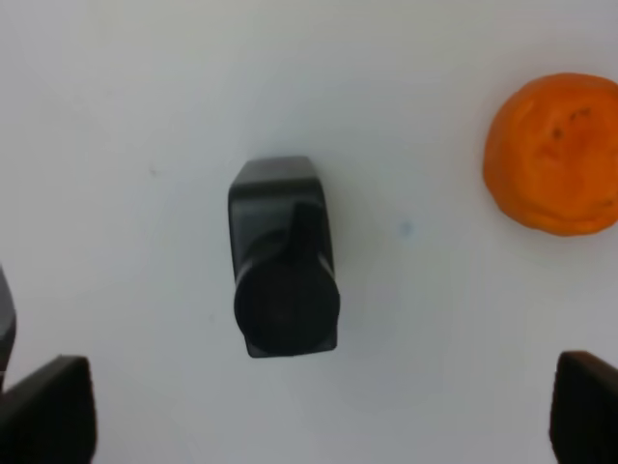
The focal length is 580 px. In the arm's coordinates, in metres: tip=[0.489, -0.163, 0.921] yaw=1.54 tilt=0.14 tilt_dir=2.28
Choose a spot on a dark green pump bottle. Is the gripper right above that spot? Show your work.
Dark green pump bottle: at (285, 262)
Spot straight below the gripper: (304, 283)
Offset right in the image ≈ -0.005 m
Offset up in the image ≈ 0.006 m
Image right, in the arm's axes = (cos(yaw), sin(yaw)) = (cos(1.54), sin(1.54)) = (0.031, 1.000)
Image up, in the arm's axes = (-sin(yaw), cos(yaw)) = (-1.000, 0.031)
Move = offset right × image right + offset up × image up = -0.005 × (0.031, 1.000) + 0.006 × (-1.000, 0.031) = (-0.006, -0.005) m
New position = tip + move = (0.489, -0.163) + (-0.006, -0.005) = (0.483, -0.168) m
Distance to move = √((-0.006)² + (-0.005)²) = 0.008 m
Lined up (within 0.02 m)? 0.008 < 0.02, so yes
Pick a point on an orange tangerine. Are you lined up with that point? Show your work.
Orange tangerine: at (552, 154)
Spot straight below the gripper: (304, 283)
Offset right in the image ≈ 0.113 m
Offset up in the image ≈ 0.025 m
Image right, in the arm's axes = (cos(yaw), sin(yaw)) = (cos(1.54), sin(1.54)) = (0.031, 1.000)
Image up, in the arm's axes = (-sin(yaw), cos(yaw)) = (-1.000, 0.031)
Move = offset right × image right + offset up × image up = 0.113 × (0.031, 1.000) + 0.025 × (-1.000, 0.031) = (-0.021, 0.114) m
New position = tip + move = (0.489, -0.163) + (-0.021, 0.114) = (0.468, -0.049) m
Distance to move = √((-0.021)² + 0.114²) = 0.116 m
Lined up (within 0.02 m)? 0.116 ≥ 0.02, so no
